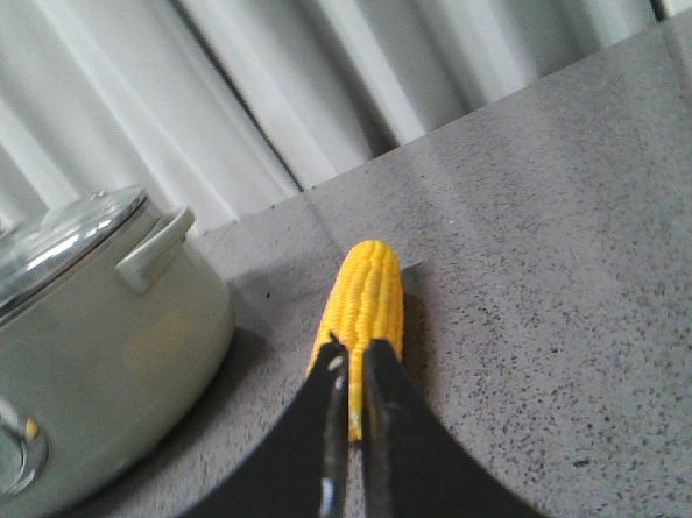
If one arm comes in from the left edge of the photo and another from the right, which arm is farther from the pot at [104, 319], right or left? -> right
Suppose a fan blew on the pot at [104, 319] from the side that faces the centre of the picture. Which way would it get pushed, left or right? -> left
